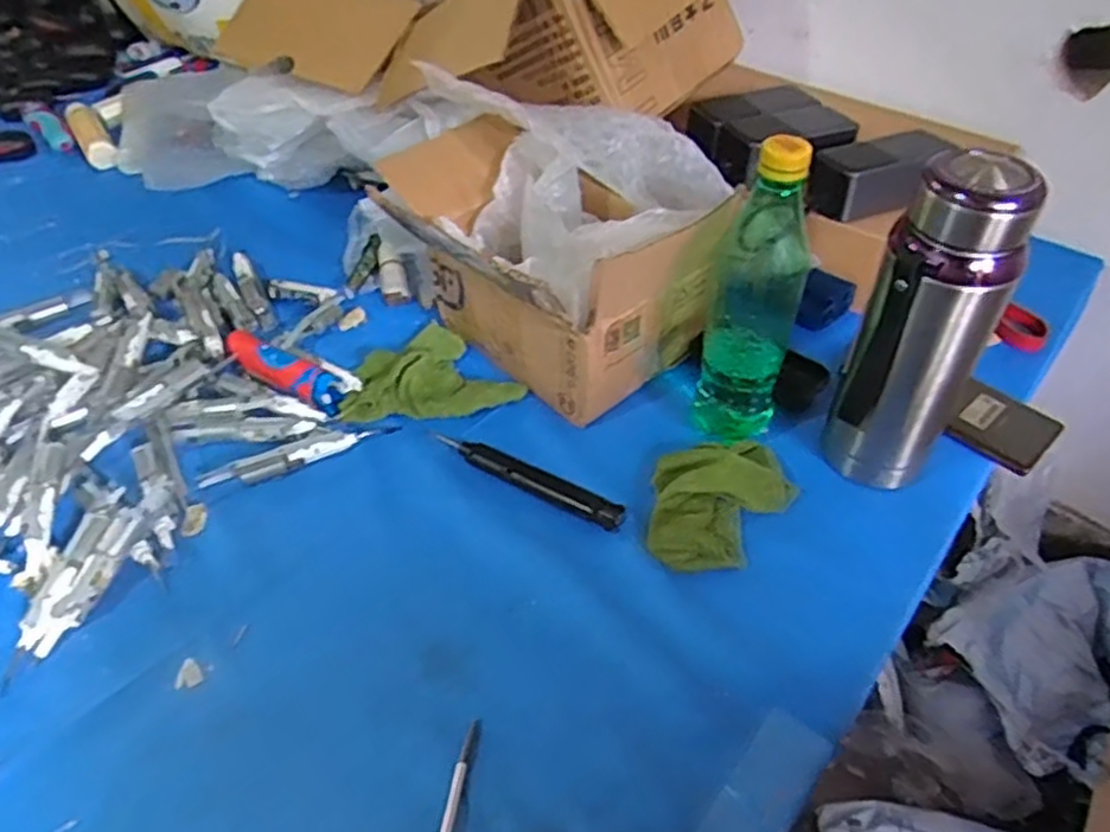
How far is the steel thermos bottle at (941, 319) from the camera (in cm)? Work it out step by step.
Opposite edges: (986, 150), (986, 457)
Physical size ≈ 20.5 cm
Apparent size = 457 − 150 = 307 px
Focal length ≈ 780 px
Distance = focal length × physical size ÷ apparent size = 780 × 20.5 ÷ 307 = 52.1 cm
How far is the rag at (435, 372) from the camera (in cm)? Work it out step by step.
Opposite edges: (342, 402), (527, 392)
Physical size ≈ 15.9 cm
Apparent size = √((527 − 342)² + (402 − 392)²) = 185 px
Distance = focal length × physical size ÷ apparent size = 780 × 15.9 ÷ 185 = 67.0 cm
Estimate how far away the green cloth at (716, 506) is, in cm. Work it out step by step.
Opposite edges: (654, 496), (797, 496)
Physical size ≈ 10.3 cm
Apparent size = 797 − 654 = 143 px
Distance = focal length × physical size ÷ apparent size = 780 × 10.3 ÷ 143 = 56.2 cm
